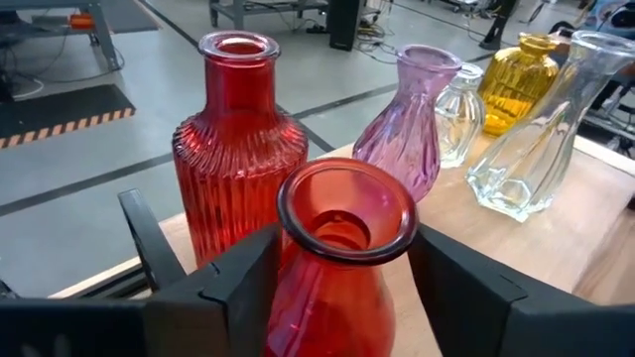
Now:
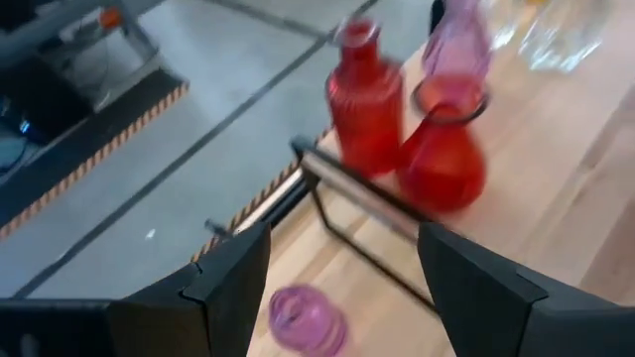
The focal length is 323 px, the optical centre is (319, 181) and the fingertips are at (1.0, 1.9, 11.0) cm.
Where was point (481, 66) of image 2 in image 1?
[422, 181]
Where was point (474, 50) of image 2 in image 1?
[418, 156]
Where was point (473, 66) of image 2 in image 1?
[413, 177]
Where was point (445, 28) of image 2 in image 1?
[389, 115]
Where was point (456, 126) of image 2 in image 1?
[357, 265]
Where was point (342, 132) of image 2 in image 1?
[191, 212]
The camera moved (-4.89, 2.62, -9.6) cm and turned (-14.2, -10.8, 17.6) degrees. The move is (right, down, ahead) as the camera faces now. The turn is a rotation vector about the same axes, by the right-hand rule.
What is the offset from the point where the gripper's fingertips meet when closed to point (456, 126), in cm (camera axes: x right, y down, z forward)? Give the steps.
In image 1: (357, 265)
Lens distortion: small
With the camera's turn undone = (357, 265) rotated by (14.2, 10.8, -17.6) degrees = (430, 161)
Disparity in y = 161 - 126 = 35 px
Pixels from centre = 161 - 181 = -20 px
Depth = (focal length * move down - pixels from centre * move ahead) / disparity = (323 * 2.62 - (-20) * (-9.6)) / 35 = (846.26 - 192) / 35 = 654.26 / 35 = 18.7 cm
Right of the camera = (x - centre x) * depth / focal length = (456 - 319) * 18.7 / 323 = 7.9 cm
Down from the camera = (y - centre y) * depth / focal length = (126 - 181) * 18.7 / 323 = -3.2 cm
From the fingertips = (right, down, depth) - fingertips = (7.9, -3.2, 18.7) - (1.0, 1.9, 11.0) = (6.9, -5.1, 7.7) cm
Between the fingers? no
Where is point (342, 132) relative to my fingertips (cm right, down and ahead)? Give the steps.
In image 1: (191, 212)
Lens distortion: small
With the camera's turn undone = (191, 212) rotated by (14.2, 10.8, -17.6) degrees = (260, 159)
Disparity in x = 260 - 342 = -82 px
Pixels from centre = 260 - 319 = -59 px
Depth = (focal length * move right - pixels from centre * move ahead) / disparity = (323 * (-4.89) - (-59) * (-9.6)) / (-82) = (-1579.47 - 566.4) / (-82) = -2145.87 / (-82) = 26.2 cm
Right of the camera = (x - centre x) * depth / focal length = (342 - 319) * 26.2 / 323 = 1.9 cm
Down from the camera = (y - centre y) * depth / focal length = (132 - 181) * 26.2 / 323 = -4.0 cm
From the fingertips = (right, down, depth) - fingertips = (1.9, -4.0, 26.2) - (1.0, 1.9, 11.0) = (0.9, -5.9, 15.2) cm
Between the fingers? no
